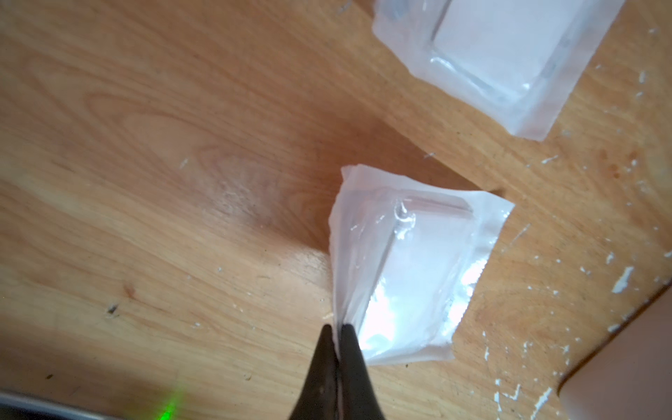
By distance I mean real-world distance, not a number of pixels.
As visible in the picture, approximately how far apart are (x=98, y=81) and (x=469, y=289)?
20.2 centimetres

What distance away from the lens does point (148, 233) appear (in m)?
0.111

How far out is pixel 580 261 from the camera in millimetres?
147

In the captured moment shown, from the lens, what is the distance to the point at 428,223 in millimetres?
116

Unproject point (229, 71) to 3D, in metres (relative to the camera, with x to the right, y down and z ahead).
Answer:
(-0.045, -0.050, 0.095)

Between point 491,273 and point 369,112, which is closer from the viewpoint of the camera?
point 369,112

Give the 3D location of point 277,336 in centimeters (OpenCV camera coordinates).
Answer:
(-3.7, 7.4, 13.8)

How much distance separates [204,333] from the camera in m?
0.132

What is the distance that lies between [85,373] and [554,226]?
277 millimetres

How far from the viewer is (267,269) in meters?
0.124

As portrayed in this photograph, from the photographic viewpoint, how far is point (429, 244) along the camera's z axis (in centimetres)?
12.1

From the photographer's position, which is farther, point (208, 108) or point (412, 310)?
point (412, 310)

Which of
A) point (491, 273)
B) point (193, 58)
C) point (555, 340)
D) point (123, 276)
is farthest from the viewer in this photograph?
point (555, 340)

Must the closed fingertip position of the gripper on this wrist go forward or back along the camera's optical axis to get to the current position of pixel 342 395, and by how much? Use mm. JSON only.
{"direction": "back", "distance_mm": 29}

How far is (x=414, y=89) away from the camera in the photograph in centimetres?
10.4

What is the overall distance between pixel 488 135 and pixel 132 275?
187mm

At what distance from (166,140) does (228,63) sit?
0.133 feet

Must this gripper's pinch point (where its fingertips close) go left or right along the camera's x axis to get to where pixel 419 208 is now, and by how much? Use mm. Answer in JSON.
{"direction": "right", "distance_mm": 38}

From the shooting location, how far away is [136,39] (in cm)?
8.8

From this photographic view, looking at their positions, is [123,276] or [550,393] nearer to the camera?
[123,276]

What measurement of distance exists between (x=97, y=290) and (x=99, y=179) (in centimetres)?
5.5

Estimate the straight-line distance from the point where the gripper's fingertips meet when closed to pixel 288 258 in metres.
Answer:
0.046

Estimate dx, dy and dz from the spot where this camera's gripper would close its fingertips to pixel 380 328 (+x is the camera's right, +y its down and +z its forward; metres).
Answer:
(0.023, 0.014, 0.035)

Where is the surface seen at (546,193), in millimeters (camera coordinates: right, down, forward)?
(114, -5, 129)

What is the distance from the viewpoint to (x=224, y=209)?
11.2 centimetres

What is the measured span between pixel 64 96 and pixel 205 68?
54 millimetres

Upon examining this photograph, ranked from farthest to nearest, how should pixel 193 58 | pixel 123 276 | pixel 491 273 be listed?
pixel 491 273 → pixel 123 276 → pixel 193 58
